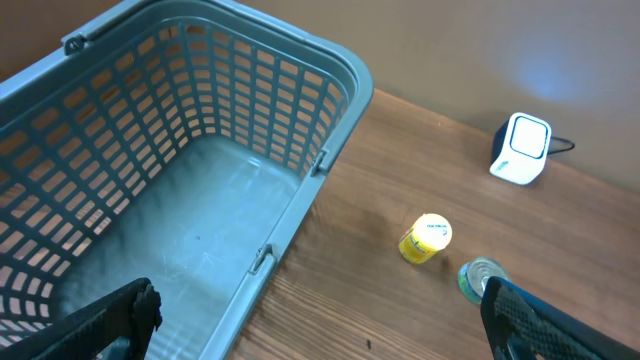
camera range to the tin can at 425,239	488 millimeters
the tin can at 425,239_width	51 millimeters
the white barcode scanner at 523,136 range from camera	660 millimeters
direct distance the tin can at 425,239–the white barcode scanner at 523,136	358 millimeters
